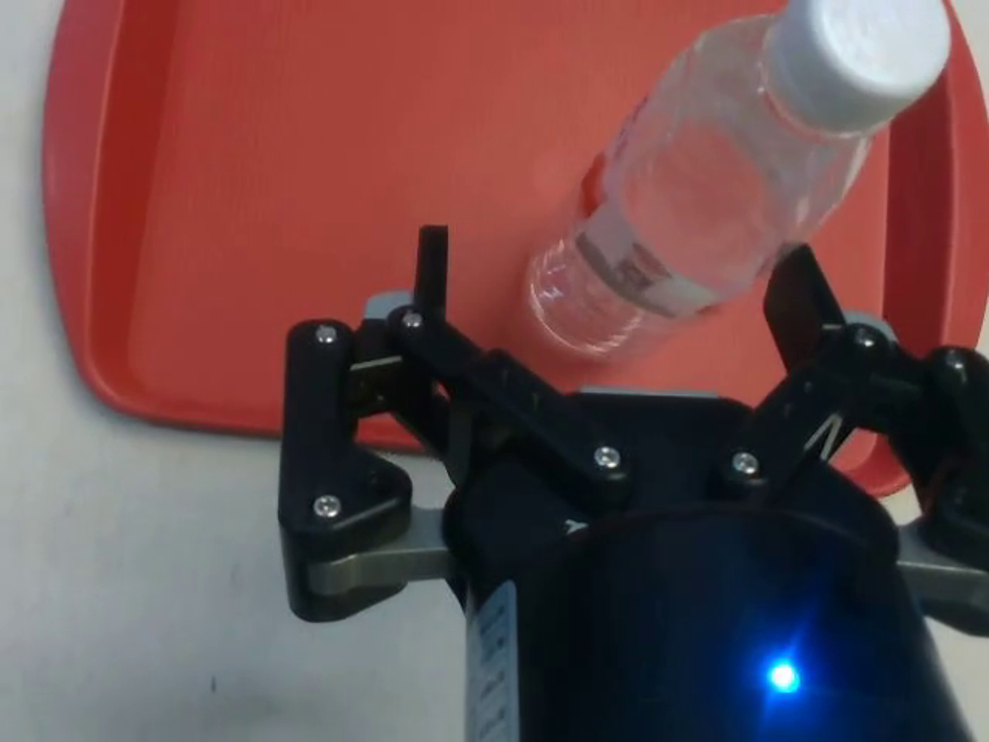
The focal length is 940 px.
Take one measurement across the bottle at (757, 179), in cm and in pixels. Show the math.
Physical size ≈ 5.0 cm
Endpoints: (652, 93), (815, 227)
Size in pixels = √((815 - 652)² + (227 - 93)²) = 211 px
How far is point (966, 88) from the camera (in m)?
0.411
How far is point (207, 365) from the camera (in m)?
0.371
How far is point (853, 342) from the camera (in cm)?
16.7
